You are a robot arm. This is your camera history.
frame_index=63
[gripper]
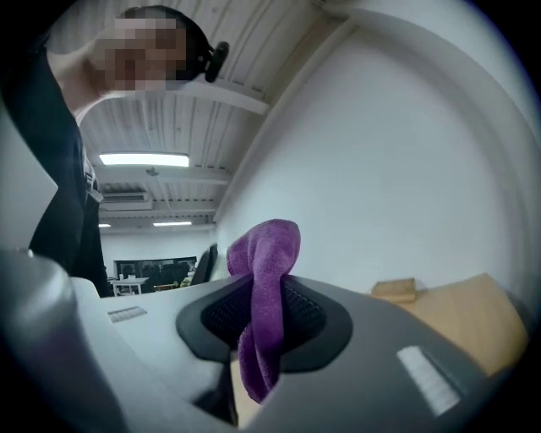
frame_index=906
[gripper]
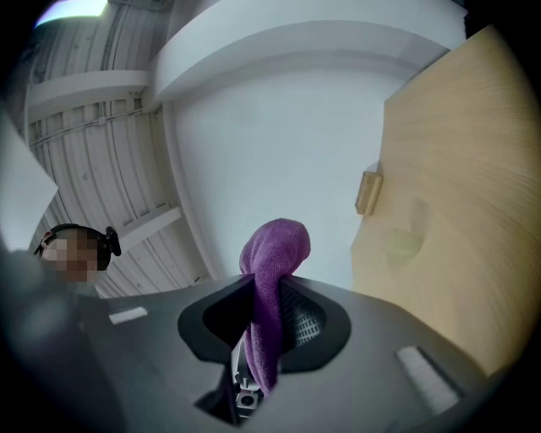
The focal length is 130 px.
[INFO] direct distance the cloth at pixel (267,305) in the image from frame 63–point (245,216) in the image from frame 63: 2101 millimetres
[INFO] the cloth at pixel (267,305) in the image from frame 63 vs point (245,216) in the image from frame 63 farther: point (245,216) in the image from frame 63
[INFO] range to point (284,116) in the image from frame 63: 1166 millimetres
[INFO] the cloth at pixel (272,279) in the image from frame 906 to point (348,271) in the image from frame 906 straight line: 1200 millimetres
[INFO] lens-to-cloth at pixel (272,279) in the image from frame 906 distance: 95 millimetres
